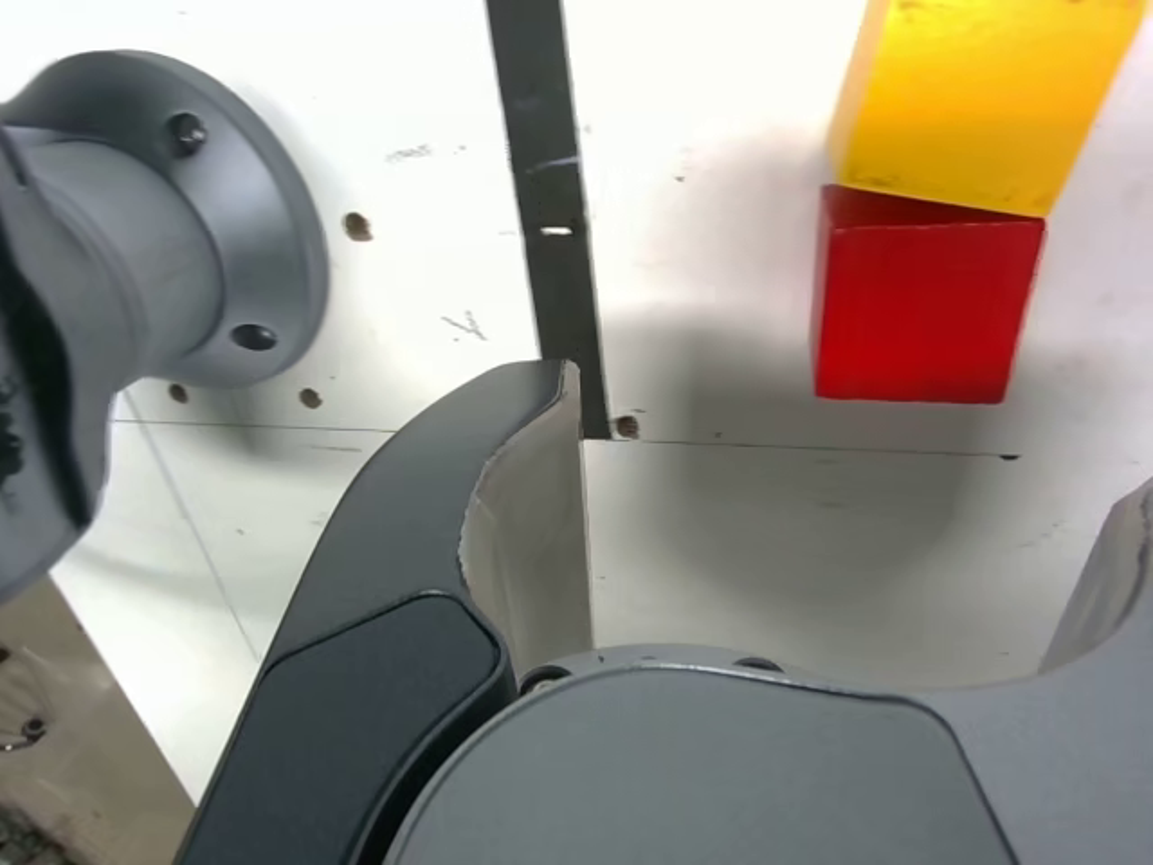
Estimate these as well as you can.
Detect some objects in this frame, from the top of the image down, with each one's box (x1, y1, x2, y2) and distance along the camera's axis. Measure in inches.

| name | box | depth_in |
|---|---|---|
| yellow block | [831, 0, 1146, 216] | 4.9 |
| red block | [813, 186, 1045, 404] | 5.7 |

